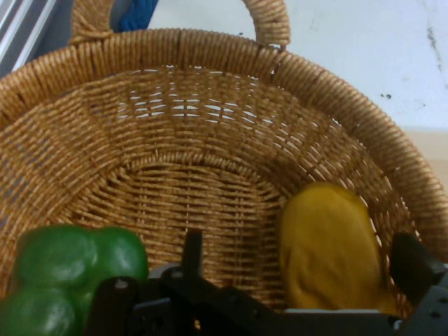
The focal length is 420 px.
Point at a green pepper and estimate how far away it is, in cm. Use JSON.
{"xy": [63, 277], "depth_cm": 16.6}
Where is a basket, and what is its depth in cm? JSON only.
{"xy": [210, 104], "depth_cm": 25.0}
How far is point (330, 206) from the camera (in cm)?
20.4
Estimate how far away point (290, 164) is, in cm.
25.4
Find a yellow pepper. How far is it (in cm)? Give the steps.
Pixel: (329, 246)
Edge pixels: (279, 251), (382, 247)
Span in the image = √((382 − 279)² + (251 − 247)²) = 103 px
True span ≈ 4.6 cm
Distance from the camera = focal length × true span / span in the image = 420 × 4.6 / 103 = 18.8 cm
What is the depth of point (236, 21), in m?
0.34
